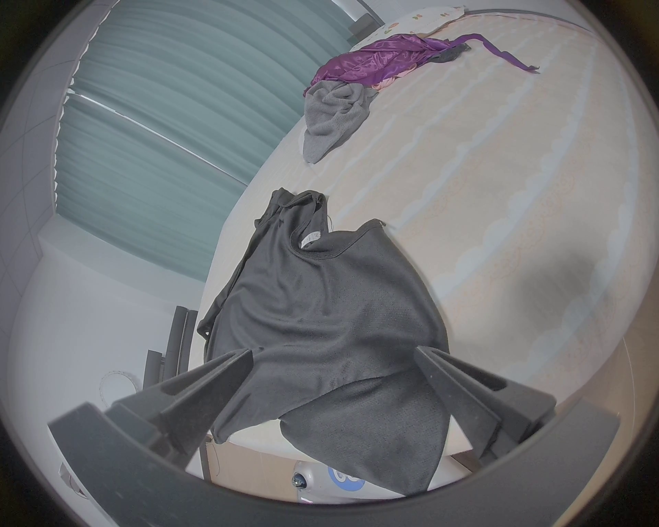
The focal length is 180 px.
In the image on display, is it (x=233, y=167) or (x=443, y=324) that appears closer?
(x=443, y=324)

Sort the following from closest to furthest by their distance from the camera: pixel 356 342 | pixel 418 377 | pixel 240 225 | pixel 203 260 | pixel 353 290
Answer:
pixel 418 377
pixel 356 342
pixel 353 290
pixel 240 225
pixel 203 260

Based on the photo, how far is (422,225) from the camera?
0.14 metres

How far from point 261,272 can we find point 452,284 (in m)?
0.32

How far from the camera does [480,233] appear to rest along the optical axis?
0.10 metres

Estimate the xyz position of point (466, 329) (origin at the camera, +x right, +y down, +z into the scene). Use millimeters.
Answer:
(89, 42, 93)

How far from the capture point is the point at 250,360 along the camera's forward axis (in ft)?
0.29

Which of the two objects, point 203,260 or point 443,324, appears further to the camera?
point 203,260

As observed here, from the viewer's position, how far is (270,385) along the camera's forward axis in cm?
19.1

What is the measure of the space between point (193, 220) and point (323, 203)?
6.552 feet

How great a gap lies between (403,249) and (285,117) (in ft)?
5.27

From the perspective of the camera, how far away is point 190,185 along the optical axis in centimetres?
132.9

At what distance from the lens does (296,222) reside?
30.3 cm

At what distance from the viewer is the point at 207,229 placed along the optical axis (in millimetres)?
1723

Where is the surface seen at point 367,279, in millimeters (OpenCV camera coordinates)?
(35, 14, 159)

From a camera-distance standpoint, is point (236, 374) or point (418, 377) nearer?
point (236, 374)

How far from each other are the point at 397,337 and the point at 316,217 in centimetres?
20.4

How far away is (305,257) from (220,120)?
5.309 ft

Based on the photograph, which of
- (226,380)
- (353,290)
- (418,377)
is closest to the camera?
(226,380)

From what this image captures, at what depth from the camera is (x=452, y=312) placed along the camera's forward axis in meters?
0.10

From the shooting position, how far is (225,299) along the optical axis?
0.47 meters

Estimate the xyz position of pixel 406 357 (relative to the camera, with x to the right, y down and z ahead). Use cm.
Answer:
(5.4, 6.4, 10.9)

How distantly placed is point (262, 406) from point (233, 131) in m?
1.73
